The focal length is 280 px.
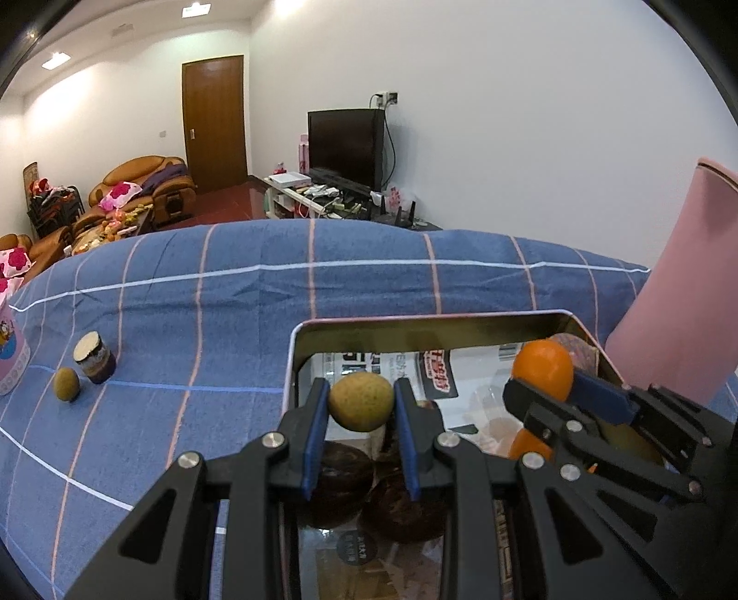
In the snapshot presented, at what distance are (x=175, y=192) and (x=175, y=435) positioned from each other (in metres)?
3.170

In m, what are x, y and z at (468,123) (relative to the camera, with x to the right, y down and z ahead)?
(0.444, -0.792, 0.906)

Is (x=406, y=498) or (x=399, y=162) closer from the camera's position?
(x=406, y=498)

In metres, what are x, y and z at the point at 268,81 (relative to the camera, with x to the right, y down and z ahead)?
(-1.060, -2.680, 2.283)

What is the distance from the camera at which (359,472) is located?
0.111m

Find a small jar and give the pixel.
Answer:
[94,357]

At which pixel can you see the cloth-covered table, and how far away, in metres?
(369, 286), 0.199 metres

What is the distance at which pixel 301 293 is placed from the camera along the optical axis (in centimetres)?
19.7

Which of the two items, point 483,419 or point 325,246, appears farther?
point 325,246

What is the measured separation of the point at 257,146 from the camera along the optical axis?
313.5cm

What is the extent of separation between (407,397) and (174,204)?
3263mm

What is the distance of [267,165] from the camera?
298.4 centimetres

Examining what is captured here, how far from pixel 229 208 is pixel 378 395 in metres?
3.324

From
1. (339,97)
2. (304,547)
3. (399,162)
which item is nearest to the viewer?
(304,547)

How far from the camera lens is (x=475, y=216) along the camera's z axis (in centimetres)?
107.9

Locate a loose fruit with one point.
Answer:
(66, 384)

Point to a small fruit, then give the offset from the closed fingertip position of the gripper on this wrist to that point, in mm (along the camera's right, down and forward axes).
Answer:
[361,402], offset (1, -2, -27)

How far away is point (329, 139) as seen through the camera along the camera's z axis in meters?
1.494

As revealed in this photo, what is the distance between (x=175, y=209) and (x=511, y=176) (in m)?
3.049

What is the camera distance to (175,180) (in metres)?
2.309

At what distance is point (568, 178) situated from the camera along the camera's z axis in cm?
67.6
